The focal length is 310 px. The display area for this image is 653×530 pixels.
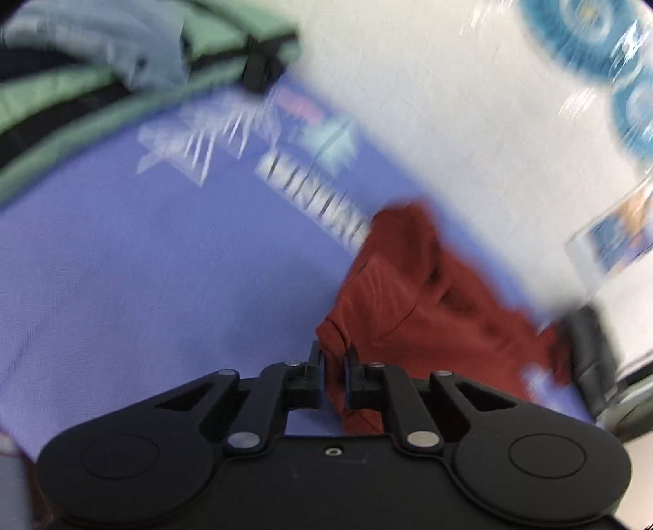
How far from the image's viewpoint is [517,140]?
463 mm

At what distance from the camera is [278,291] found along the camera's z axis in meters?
0.23

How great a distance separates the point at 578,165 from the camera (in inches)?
17.20

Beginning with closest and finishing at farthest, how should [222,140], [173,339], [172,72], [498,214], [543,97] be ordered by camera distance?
[173,339], [172,72], [222,140], [543,97], [498,214]

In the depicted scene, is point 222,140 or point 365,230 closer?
point 222,140

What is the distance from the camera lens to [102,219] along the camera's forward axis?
0.17 meters

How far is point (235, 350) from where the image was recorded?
189 mm

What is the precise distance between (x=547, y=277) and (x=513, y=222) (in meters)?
0.19

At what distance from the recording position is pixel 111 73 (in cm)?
16.3

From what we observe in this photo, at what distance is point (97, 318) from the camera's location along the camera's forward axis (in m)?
0.14

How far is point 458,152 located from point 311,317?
0.48m

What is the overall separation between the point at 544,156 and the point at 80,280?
700 mm

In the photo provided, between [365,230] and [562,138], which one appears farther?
[562,138]

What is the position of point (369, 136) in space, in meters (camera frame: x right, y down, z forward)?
(0.072, -0.286, 0.556)

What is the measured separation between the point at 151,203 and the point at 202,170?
6.4cm

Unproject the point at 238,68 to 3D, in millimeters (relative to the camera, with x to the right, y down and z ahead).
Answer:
(-123, -275, 311)

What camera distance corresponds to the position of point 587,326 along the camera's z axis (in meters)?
0.56

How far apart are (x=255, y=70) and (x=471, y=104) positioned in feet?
1.25

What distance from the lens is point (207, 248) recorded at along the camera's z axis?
0.698ft

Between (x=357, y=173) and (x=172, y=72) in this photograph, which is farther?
(x=357, y=173)

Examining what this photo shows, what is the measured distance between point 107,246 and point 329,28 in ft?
1.77

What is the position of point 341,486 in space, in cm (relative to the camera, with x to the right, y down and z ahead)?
(0.1, 3.8, 4.7)

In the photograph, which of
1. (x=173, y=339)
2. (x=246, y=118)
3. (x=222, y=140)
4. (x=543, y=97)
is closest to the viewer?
(x=173, y=339)
